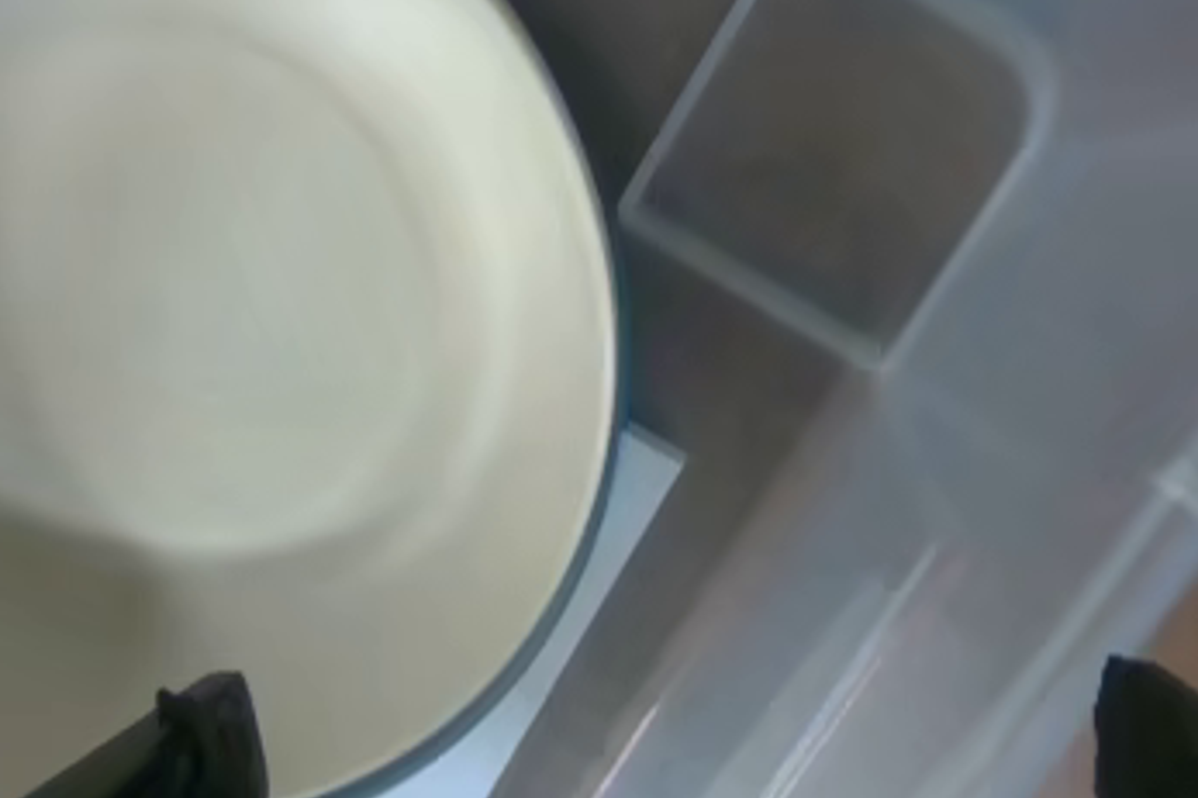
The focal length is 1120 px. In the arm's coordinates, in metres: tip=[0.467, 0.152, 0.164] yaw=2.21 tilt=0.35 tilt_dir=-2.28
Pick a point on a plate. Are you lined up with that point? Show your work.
Plate: at (88, 364)
Going straight down, the gripper lands at: (710, 406)
Gap right in the picture ≈ -0.138 m
Gap up in the picture ≈ 0.010 m
Picture right, in the arm's axes = (cos(yaw), sin(yaw)) = (cos(2.21), sin(2.21)) = (-0.597, 0.803)
Picture up, in the arm's axes = (-sin(yaw), cos(yaw)) = (-0.803, -0.597)
Move = gap right × picture right + gap up × picture up = -0.138 × (-0.597, 0.803) + 0.010 × (-0.803, -0.597) = (0.074, -0.117) m
New position = tip + move = (0.467, 0.152) + (0.074, -0.117) = (0.541, 0.035) m
Distance to move = √(0.074² + (-0.117)²) = 0.138 m
Lined up (within 0.02 m)? 0.138 ≥ 0.02, so no
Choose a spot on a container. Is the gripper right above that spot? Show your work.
Container: at (1054, 12)
Going straight down, the gripper lands at: (710, 406)
Gap right in the picture ≈ 0.075 m
Gap up in the picture ≈ 0.089 m
Picture right, in the arm's axes = (cos(yaw), sin(yaw)) = (cos(2.21), sin(2.21)) = (-0.597, 0.803)
Picture up, in the arm's axes = (-sin(yaw), cos(yaw)) = (-0.803, -0.597)
Move = gap right × picture right + gap up × picture up = 0.075 × (-0.597, 0.803) + 0.089 × (-0.803, -0.597) = (-0.116, 0.007) m
New position = tip + move = (0.467, 0.152) + (-0.116, 0.007) = (0.351, 0.159) m
Distance to move = √((-0.116)² + 0.007²) = 0.116 m
Lined up (within 0.02 m)? 0.116 ≥ 0.02, so no
